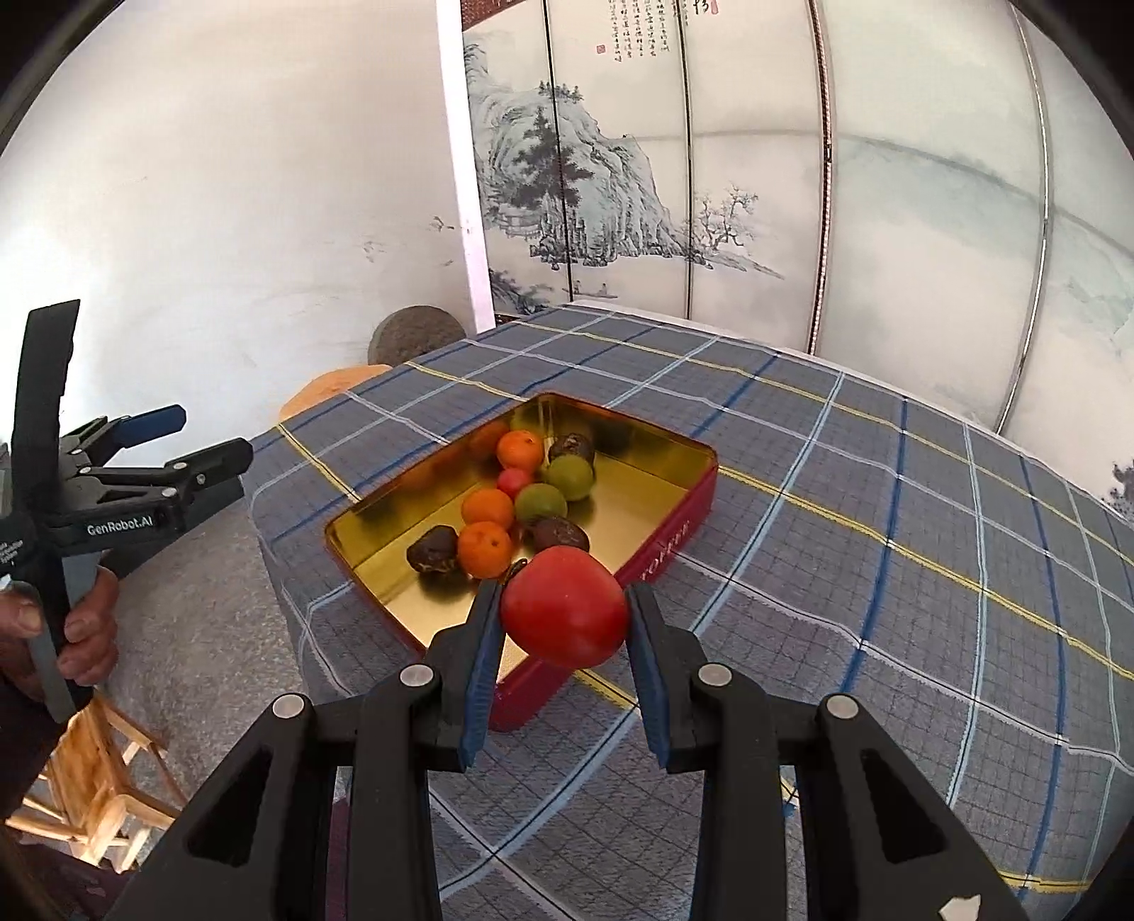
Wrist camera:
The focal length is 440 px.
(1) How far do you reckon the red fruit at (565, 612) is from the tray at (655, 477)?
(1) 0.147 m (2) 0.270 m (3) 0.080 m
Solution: (2) 0.270 m
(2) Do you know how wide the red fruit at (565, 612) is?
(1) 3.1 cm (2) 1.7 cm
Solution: (1) 3.1 cm
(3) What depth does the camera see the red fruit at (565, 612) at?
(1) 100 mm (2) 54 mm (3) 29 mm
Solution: (1) 100 mm
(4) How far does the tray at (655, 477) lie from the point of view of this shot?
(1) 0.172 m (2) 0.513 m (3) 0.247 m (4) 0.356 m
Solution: (4) 0.356 m
